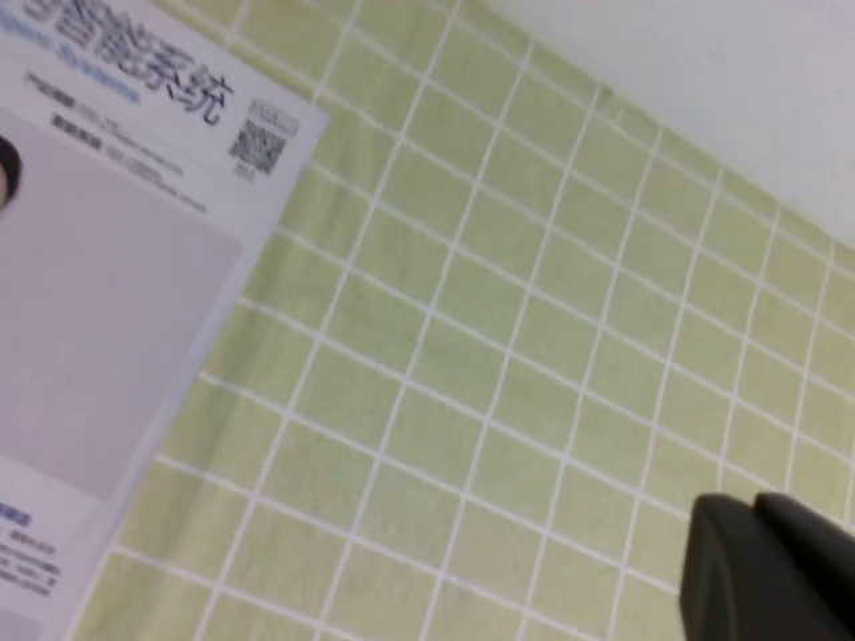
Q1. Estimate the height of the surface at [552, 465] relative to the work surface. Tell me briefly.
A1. Relative to the work surface, the height of the surface at [552, 465] is 0.0 inches.

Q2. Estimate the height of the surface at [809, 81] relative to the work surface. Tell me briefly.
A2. The surface at [809, 81] is 3.3 inches above the work surface.

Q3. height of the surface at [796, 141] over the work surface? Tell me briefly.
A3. Measured up from the work surface, the surface at [796, 141] is at 1.8 inches.

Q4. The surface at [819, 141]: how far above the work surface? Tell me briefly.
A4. Relative to the work surface, the height of the surface at [819, 141] is 2.2 inches.

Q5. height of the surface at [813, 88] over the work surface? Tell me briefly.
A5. Measured up from the work surface, the surface at [813, 88] is at 3.2 inches.

